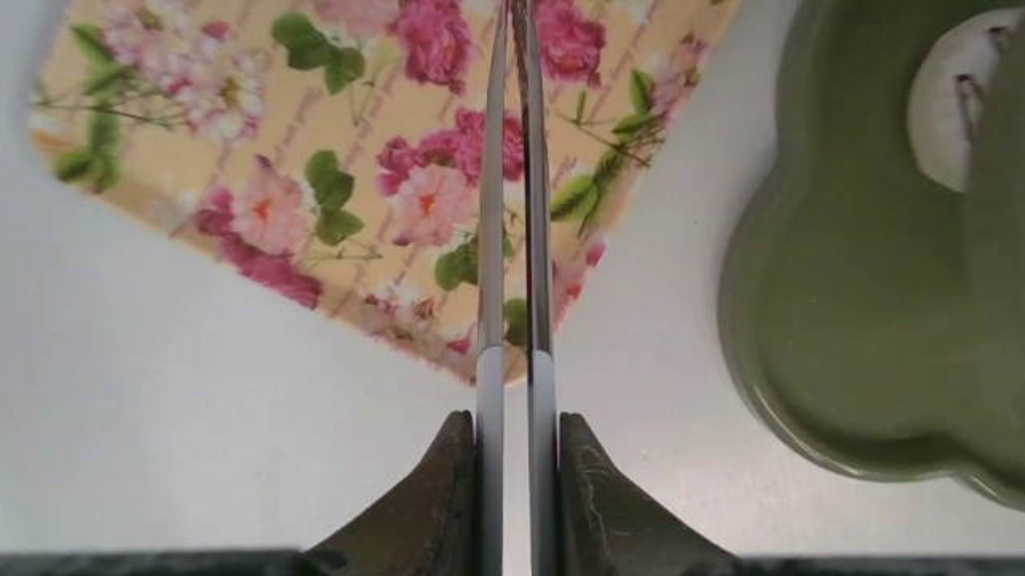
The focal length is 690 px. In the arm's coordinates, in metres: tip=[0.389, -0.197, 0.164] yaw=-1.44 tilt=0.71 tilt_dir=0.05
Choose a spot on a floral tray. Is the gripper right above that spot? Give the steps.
Floral tray: pixel (259, 96)
Spot straight below the gripper: (502, 328)
Gap right in the image ~ -0.094 m
Gap up in the image ~ 0.093 m
Image right, in the arm's axes = (cos(yaw), sin(yaw)) = (cos(-1.44), sin(-1.44)) = (0.130, -0.991)
Image up, in the arm's axes = (-sin(yaw), cos(yaw)) = (0.991, 0.130)
Move = gap right * image right + gap up * image up = -0.094 * (0.130, -0.991) + 0.093 * (0.991, 0.130) = (0.080, 0.105) m
Goal = tip + move = (0.389, -0.197) + (0.080, 0.105) = (0.469, -0.092) m
Length of the move = sqrt(0.080**2 + 0.105**2) = 0.132 m
Lined up (within 0.02 m)? 0.132 >= 0.02, so no
